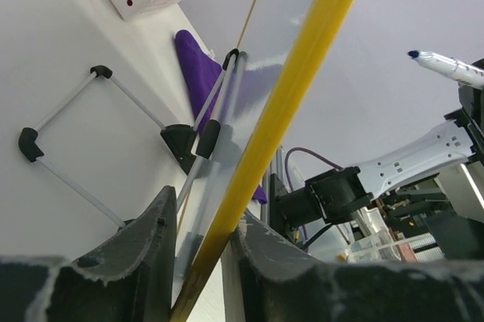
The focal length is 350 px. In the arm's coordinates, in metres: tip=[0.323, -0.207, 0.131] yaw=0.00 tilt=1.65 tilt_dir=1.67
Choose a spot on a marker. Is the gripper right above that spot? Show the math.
Marker: at (450, 67)
Where the gripper would land: (30, 278)
Gap right in the picture: about 0.057 m
Gap up in the picture: about 0.054 m
Picture right, in the arm's axes = (cos(yaw), sin(yaw)) = (cos(0.00), sin(0.00)) = (1.000, 0.000)
Picture up, in the arm's axes = (-sin(yaw), cos(yaw)) = (0.000, 1.000)
Move = gap right * picture right + gap up * picture up = 0.057 * (1.000, 0.000) + 0.054 * (0.000, 1.000) = (0.057, 0.054) m
Target = tip + move = (0.323, -0.207) + (0.057, 0.054) = (0.380, -0.153) m
Distance to move = sqrt(0.057^2 + 0.054^2) = 0.079 m
Lined up (within 0.02 m)? 0.079 >= 0.02, so no
